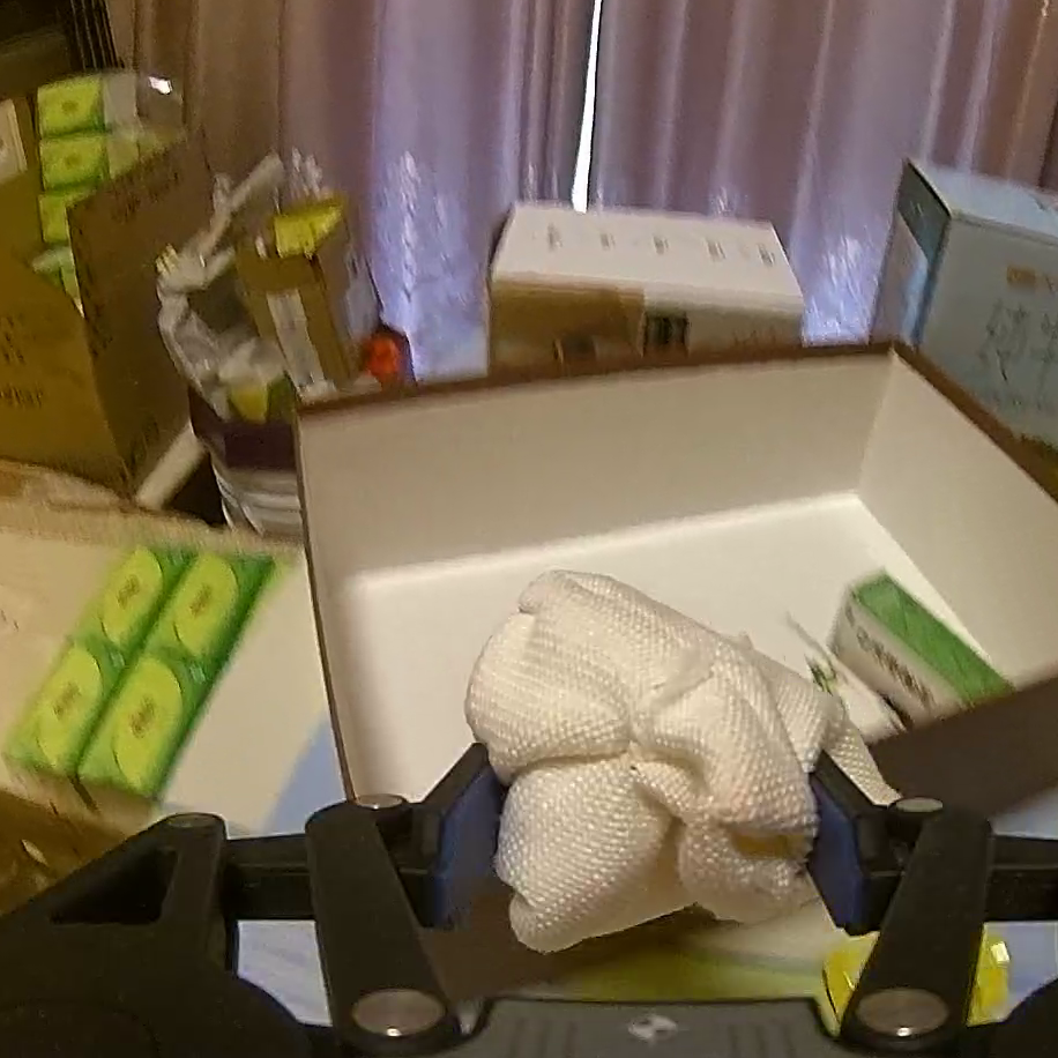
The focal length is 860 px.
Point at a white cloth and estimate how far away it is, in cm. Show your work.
Position in the image: (652, 749)
Opposite edges: (495, 769), (848, 719)
Apparent size = √((848 − 495)² + (769 − 719)²) = 357 px
Real size ≈ 5.9 cm
Depth = focal length × real size / apparent size = 860 × 5.9 / 357 = 14.2 cm
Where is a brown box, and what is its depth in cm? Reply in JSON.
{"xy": [74, 388], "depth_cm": 85.6}
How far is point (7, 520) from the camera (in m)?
0.847
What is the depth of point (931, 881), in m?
0.082
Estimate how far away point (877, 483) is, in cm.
53.1
